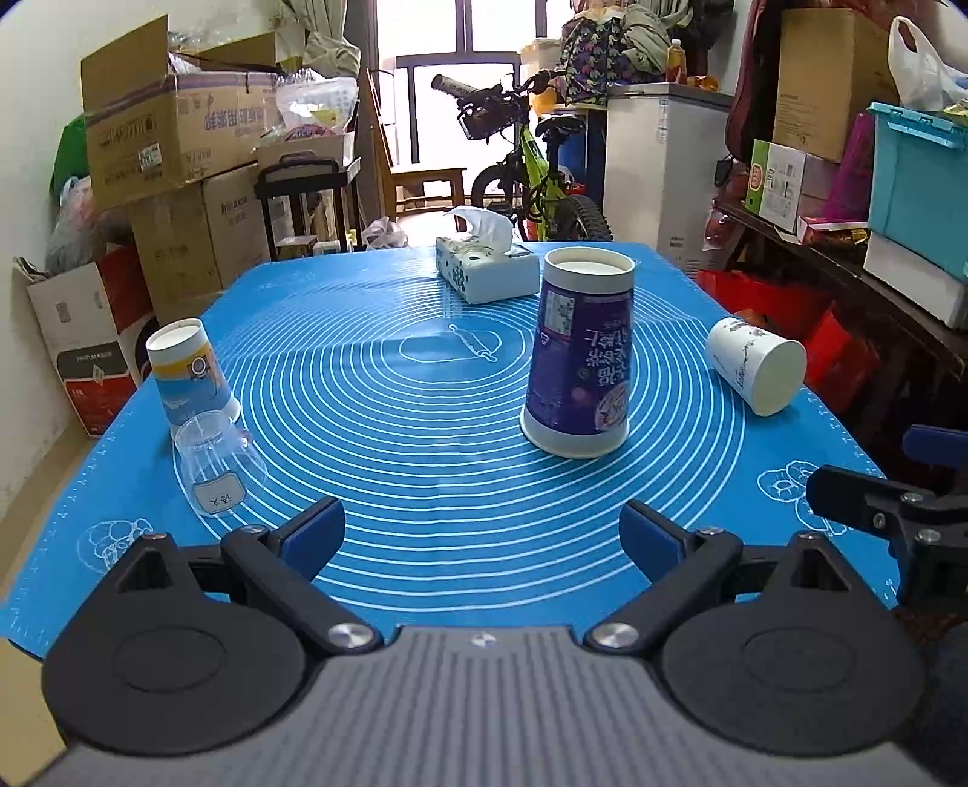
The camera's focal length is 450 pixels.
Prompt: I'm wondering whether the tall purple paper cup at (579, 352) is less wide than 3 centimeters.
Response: No.

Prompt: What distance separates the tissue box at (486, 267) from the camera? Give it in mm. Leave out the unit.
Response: 476

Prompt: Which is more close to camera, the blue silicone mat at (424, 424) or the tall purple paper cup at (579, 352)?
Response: tall purple paper cup

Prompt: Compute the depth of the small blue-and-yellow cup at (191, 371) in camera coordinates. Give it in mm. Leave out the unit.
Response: 285

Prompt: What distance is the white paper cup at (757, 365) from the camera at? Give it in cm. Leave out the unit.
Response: 29.9

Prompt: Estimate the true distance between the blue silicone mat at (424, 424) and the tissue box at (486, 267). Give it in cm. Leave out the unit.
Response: 22.3

